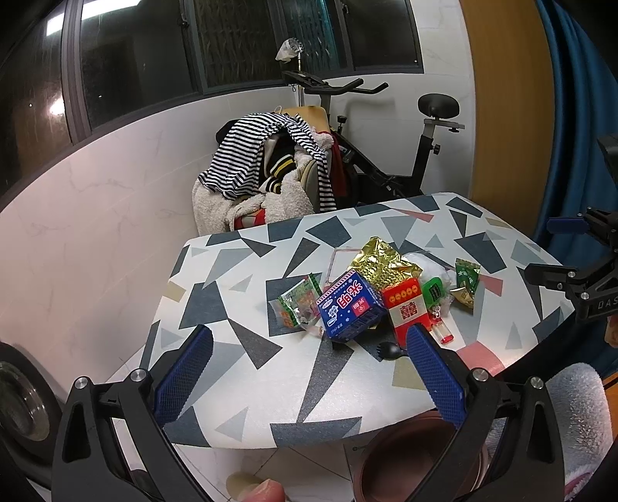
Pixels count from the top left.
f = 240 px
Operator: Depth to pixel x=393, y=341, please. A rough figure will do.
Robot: 33 cm
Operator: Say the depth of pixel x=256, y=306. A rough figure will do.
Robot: 44 cm
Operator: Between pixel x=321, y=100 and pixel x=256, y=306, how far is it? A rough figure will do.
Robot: 116 cm
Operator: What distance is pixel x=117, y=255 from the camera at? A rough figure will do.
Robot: 81 cm
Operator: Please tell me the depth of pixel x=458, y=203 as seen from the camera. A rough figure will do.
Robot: 64 cm
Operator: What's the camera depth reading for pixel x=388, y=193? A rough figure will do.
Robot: 112 cm
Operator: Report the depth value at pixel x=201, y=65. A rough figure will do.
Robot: 92 cm
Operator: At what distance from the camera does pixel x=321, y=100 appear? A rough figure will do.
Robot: 109 cm
